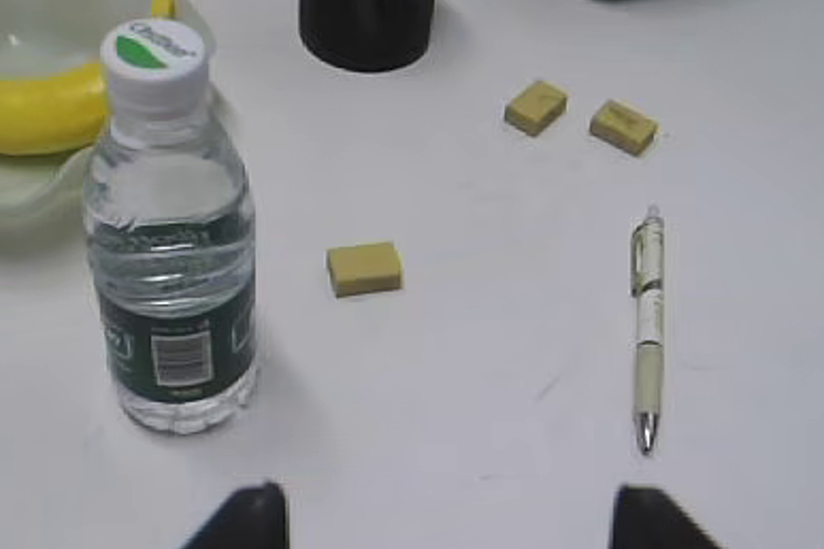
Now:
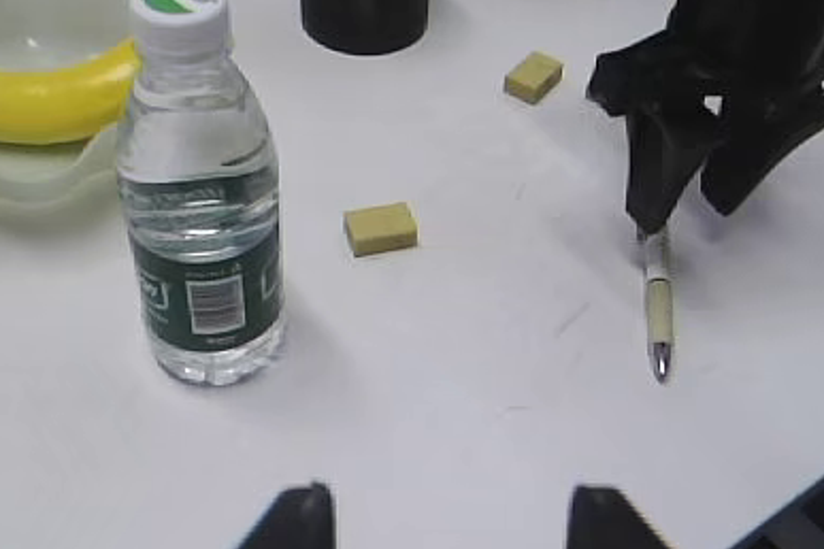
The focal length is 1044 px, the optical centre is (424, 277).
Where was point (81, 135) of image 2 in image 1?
[61, 147]
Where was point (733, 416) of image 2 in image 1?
[718, 495]
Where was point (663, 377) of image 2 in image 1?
[647, 450]
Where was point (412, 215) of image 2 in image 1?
[397, 256]
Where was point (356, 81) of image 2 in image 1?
[351, 99]
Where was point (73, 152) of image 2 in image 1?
[50, 167]
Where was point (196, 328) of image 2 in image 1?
[161, 381]
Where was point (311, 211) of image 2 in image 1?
[292, 247]
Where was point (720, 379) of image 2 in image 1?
[707, 454]
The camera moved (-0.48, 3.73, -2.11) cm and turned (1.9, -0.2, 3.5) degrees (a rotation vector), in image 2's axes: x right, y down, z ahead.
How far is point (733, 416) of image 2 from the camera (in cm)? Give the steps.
In image 1: (718, 495)
Lens distortion: small
Corrected for the turn = (718, 495) rotated by (-1.9, 0.2, -3.5) degrees = (738, 513)
Shift in y = 513 - 416 = 97 px
Pixels from centre = 513 - 277 = 236 px
Depth = (focal length * move down - pixels from centre * move ahead) / shift = (1044 * 3.73 - 236 * (-2.11)) / 97 = (3894.12 - (-497.96)) / 97 = 4392.08 / 97 = 45.3 cm
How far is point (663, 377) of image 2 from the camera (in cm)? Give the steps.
In image 1: (647, 450)
Lens distortion: small
Corrected for the turn = (647, 450) rotated by (-1.9, 0.2, -3.5) degrees = (663, 472)
Shift in y = 472 - 377 = 95 px
Pixels from centre = 472 - 277 = 195 px
Depth = (focal length * move down - pixels from centre * move ahead) / shift = (1044 * 3.73 - 195 * (-2.11)) / 95 = (3894.12 - (-411.45)) / 95 = 4305.57 / 95 = 45.3 cm
